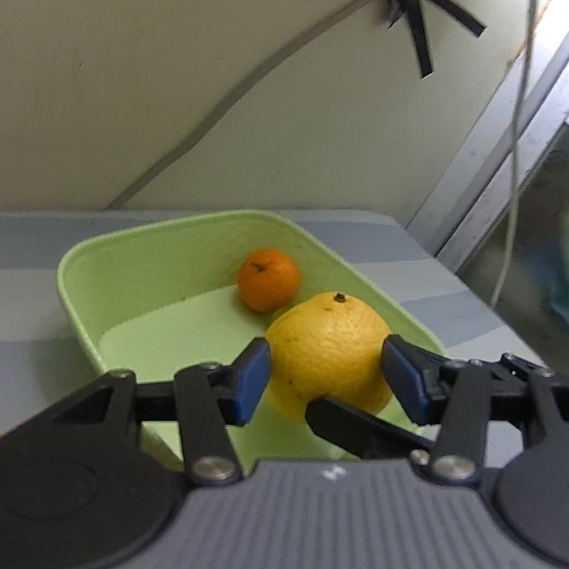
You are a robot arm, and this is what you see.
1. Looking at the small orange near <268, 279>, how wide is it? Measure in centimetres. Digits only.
4.0
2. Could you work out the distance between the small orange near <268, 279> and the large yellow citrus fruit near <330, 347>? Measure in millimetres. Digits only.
109
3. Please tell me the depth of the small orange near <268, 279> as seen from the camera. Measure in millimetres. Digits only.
247
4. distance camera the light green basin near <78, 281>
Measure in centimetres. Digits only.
16.6
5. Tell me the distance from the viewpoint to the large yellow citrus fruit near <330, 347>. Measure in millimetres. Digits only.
146
